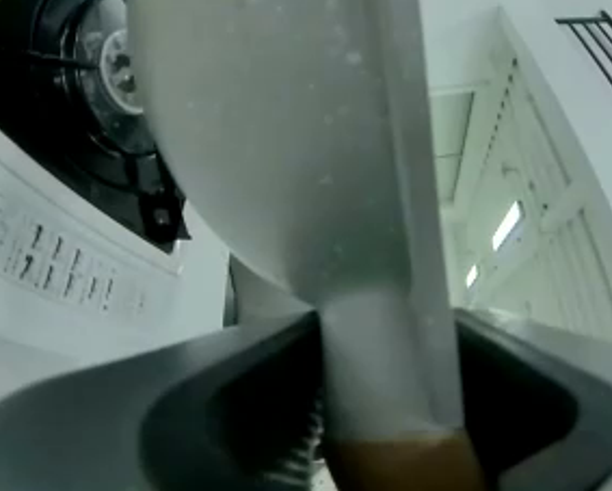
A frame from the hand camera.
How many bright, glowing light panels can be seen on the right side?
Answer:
Two
I'm trying to figure out if the spot at [494, 150] or the spot at [254, 184] is closer to the camera. Which? Reply in plain English.
Answer:
The spot at [254, 184] is closest.
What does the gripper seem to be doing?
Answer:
Holding a metal utensil by its handle
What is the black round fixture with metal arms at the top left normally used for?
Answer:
Heating or cooking food
Which is closer to the camera if you compare the spot at [466, 102] and the spot at [597, 24]? Reply in plain English.
Answer:
the spot at [597, 24]
Seen from the camera, which is farther off, the spot at [580, 74] or the spot at [277, 57]? Reply in plain English.
Answer:
Farther: the spot at [580, 74]
